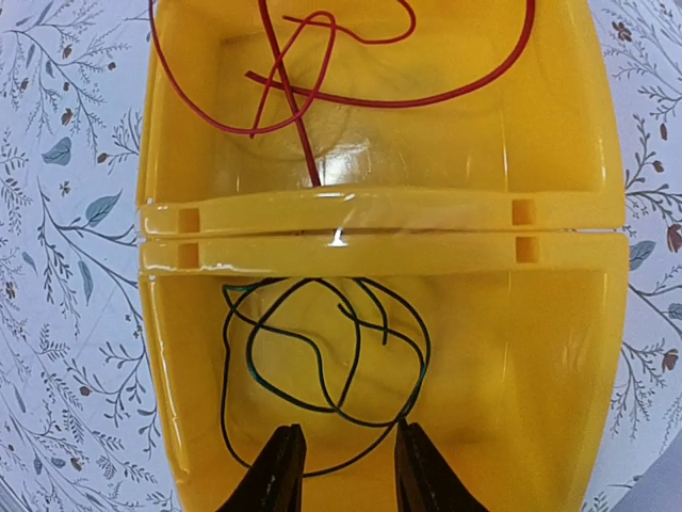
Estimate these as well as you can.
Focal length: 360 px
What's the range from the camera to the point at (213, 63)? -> 162mm.
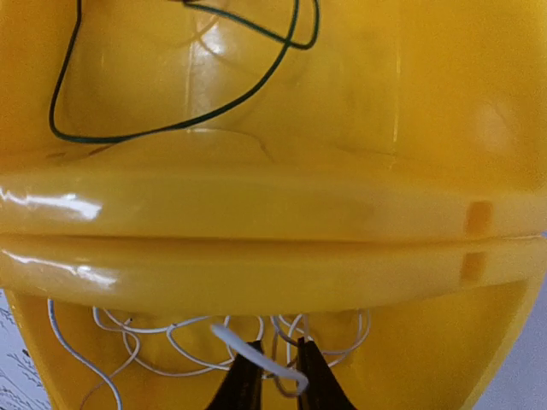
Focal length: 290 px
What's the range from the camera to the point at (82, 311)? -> 111mm.
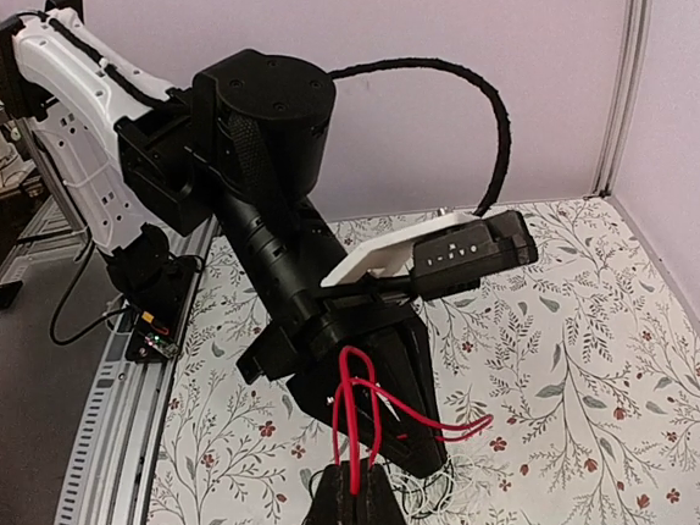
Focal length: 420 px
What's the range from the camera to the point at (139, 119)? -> 231mm.
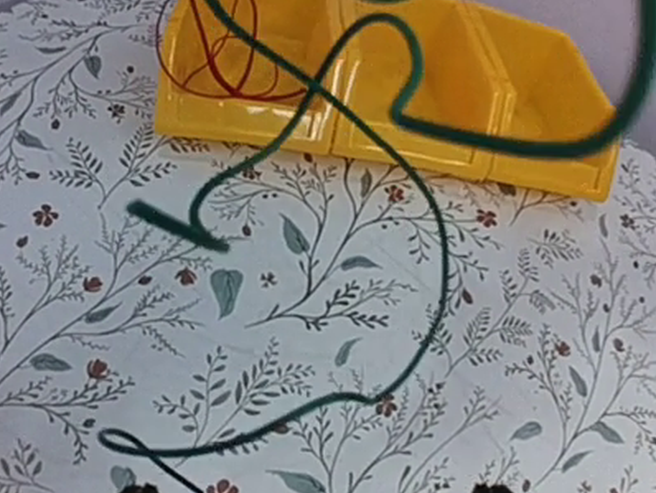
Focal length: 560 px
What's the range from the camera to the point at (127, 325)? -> 296mm.
